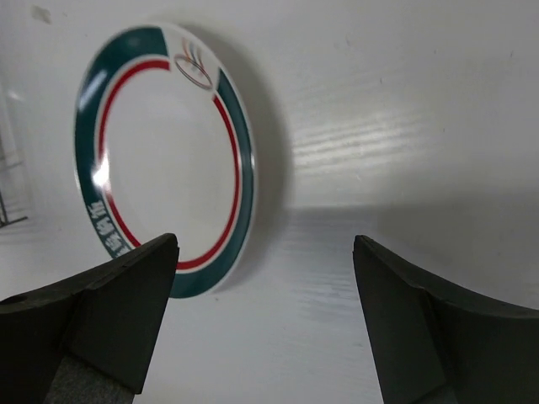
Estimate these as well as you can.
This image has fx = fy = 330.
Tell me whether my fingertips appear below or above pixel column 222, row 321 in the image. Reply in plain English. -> The fingertips appear above pixel column 222, row 321 in the image.
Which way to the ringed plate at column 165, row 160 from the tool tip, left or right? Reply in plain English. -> To bring the tool in line with the ringed plate, nudge it left.
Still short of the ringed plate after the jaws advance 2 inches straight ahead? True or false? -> true
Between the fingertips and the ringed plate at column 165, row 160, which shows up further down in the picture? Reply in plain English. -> The fingertips are further down in the picture.
